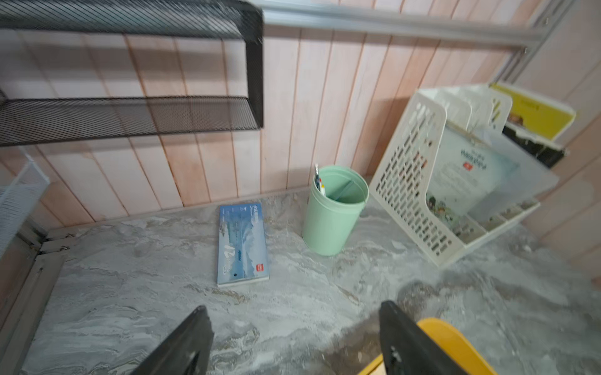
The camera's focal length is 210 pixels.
Let me know whether the spot at pixel (169, 344) is farther from the camera than 3 centimetres.

Yes.

Guess how far the spot at pixel (278, 257) is from the lens. Say it as you would aloud.

Forty-five centimetres.

Which is nearer in depth, the spot at pixel (128, 51) or the spot at pixel (58, 206)?

The spot at pixel (128, 51).

Could you check which is nearer to the camera, the spot at pixel (422, 80) or the spot at pixel (483, 309)?

The spot at pixel (483, 309).

If I'm looking through this camera, how far away is the spot at pixel (189, 67)? Say it as you would aloud.

Thirty-four centimetres.

Estimate the true distance between the spot at pixel (58, 206) and the spot at pixel (128, 51). Say it as you would aloud.

Thirty-two centimetres.

Taking depth into account, what's the distance between the spot at pixel (189, 67) and the spot at pixel (278, 257)? Say it as you would aloud.

Thirty-six centimetres.

